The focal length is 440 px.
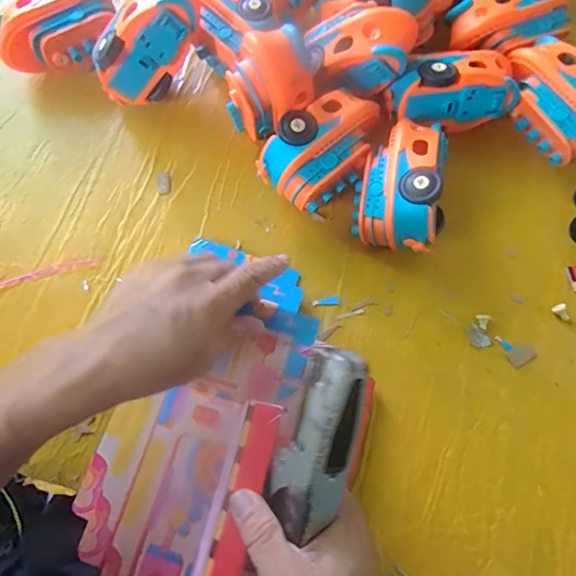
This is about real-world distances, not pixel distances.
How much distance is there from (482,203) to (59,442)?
485 millimetres

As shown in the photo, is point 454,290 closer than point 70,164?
Yes

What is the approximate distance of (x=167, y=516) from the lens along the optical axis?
35.6 cm

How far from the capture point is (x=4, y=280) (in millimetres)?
446

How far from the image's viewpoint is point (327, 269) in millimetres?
452

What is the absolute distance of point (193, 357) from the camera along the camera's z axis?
299mm

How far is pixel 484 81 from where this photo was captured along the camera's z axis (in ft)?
1.471

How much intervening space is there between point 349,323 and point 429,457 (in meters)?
0.139

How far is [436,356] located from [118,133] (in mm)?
424

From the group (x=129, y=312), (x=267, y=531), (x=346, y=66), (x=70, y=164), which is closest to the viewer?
(x=267, y=531)

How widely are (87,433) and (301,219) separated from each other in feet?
0.955

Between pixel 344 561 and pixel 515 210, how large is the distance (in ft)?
1.304

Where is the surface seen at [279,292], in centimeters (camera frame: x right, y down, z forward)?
(-0.9, 0.5, 42.7)

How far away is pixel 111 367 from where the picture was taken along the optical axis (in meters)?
0.276

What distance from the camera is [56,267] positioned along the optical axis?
0.450 metres

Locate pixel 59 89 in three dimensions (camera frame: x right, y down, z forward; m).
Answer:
(-0.272, -0.236, 0.524)

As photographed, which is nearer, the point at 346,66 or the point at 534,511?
the point at 534,511

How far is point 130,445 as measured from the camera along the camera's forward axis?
38.4cm

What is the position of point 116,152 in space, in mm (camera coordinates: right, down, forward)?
(-194, -152, 497)

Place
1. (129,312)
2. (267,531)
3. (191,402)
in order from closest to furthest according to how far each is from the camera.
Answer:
(267,531) < (129,312) < (191,402)

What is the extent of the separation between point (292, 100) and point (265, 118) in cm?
3.7

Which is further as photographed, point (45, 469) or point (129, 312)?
point (45, 469)

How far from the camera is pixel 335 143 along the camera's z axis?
425mm
